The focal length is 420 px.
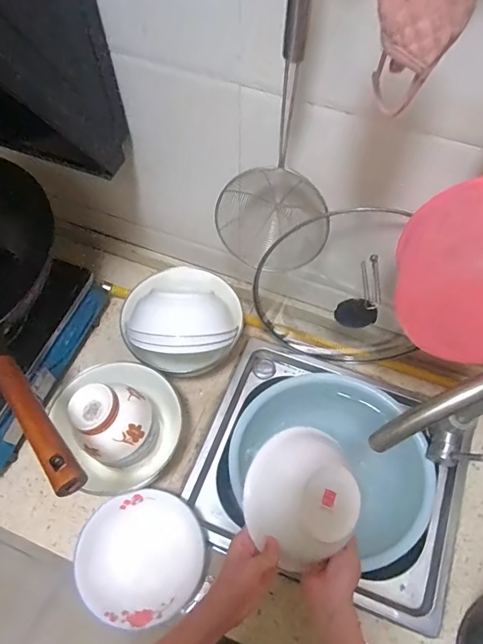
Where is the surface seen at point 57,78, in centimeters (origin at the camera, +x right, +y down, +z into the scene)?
(-21.9, -28.3, 54.3)

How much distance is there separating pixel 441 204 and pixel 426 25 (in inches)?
6.78

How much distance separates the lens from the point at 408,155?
0.51 m

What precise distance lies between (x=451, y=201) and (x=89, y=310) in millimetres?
597

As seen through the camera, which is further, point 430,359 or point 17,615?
point 17,615

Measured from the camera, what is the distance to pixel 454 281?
42.6 centimetres

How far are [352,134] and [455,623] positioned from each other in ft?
2.18

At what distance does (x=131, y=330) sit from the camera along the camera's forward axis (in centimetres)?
68.9

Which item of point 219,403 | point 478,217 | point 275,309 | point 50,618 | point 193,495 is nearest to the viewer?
point 478,217

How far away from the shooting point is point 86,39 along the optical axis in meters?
0.53

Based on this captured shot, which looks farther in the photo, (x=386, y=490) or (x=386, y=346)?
(x=386, y=346)

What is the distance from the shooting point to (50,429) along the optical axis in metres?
0.45

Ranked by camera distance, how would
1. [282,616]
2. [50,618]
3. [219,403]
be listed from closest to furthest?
[282,616]
[219,403]
[50,618]

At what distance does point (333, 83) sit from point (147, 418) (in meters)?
0.47

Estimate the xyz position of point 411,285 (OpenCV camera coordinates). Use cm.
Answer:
(17.9, -3.4, 45.6)

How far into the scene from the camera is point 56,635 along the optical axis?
1202 millimetres

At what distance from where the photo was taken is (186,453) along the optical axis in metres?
0.69

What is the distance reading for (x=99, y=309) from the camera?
31.81 inches

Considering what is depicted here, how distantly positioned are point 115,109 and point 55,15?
0.418ft

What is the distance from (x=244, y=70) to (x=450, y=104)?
0.22 meters

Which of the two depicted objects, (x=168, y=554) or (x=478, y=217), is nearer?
(x=478, y=217)

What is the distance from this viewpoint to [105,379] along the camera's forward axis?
2.126 feet

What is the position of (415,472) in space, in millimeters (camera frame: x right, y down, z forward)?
(291, 256, 684)
